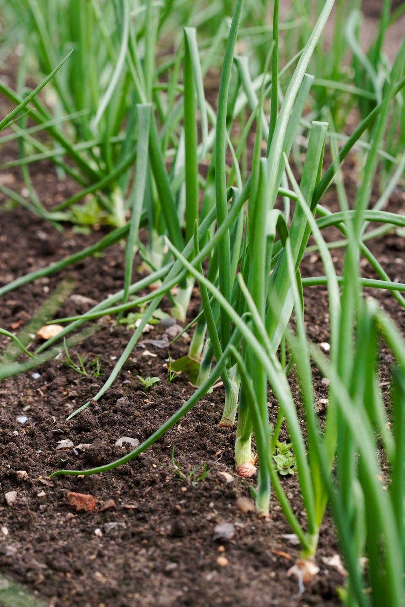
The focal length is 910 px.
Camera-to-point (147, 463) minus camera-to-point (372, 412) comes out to 0.19 m.
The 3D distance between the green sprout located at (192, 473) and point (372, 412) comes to 0.22 m.
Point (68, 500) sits 0.84 m from the camera.
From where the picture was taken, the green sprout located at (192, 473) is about 0.83 m away.
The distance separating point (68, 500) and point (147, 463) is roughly 0.08 m.
